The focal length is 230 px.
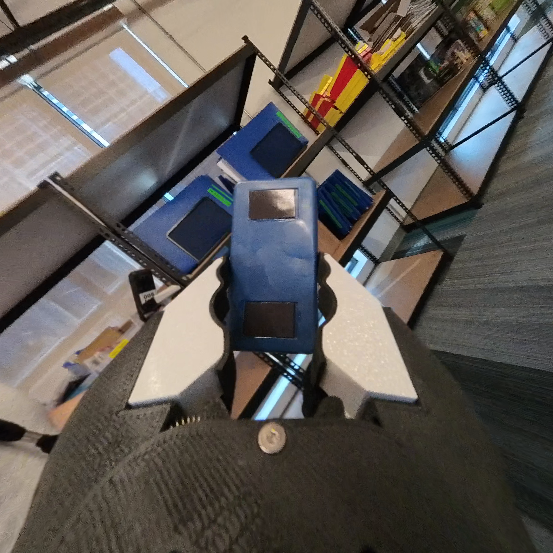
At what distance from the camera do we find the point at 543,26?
2.422 metres

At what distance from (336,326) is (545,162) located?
233.6 cm

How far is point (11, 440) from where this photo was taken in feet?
0.891

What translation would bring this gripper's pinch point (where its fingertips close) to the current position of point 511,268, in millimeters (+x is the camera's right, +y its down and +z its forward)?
(1203, -30, 1035)

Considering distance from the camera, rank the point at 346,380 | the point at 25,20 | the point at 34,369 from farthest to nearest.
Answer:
the point at 25,20 > the point at 34,369 > the point at 346,380

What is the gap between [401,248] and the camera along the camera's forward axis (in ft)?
7.021

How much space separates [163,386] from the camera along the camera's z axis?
6.4cm

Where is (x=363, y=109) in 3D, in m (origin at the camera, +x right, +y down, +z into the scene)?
(0.857, -1.656, 2.298)

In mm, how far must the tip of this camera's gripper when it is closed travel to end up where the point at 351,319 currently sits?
79

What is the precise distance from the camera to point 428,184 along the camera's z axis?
7.828ft

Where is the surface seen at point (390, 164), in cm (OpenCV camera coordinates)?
(89.8, -88.0, 182.4)

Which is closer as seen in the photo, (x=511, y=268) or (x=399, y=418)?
(x=399, y=418)

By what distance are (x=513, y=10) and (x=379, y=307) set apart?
4.011 meters

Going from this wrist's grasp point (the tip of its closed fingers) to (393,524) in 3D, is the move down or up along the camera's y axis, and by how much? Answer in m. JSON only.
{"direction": "down", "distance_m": 0.055}

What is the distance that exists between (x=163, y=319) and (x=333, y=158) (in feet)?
7.652

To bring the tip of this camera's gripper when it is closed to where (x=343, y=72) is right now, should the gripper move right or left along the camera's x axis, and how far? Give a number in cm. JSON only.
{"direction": "right", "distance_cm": 45.4}

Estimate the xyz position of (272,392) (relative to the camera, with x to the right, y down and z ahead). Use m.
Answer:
(-0.033, 0.850, 1.698)

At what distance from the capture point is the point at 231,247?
0.474 ft

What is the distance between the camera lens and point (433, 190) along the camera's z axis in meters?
2.203

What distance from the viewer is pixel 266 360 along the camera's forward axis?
1.086m

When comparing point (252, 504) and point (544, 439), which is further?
point (544, 439)

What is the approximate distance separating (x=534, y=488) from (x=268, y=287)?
1108 mm

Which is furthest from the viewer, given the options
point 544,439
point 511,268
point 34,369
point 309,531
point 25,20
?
point 25,20

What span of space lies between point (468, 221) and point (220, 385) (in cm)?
218.2

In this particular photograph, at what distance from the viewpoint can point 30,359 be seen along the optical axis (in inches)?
52.38

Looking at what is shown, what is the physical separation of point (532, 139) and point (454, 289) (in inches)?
57.14

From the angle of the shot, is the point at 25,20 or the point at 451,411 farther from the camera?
the point at 25,20
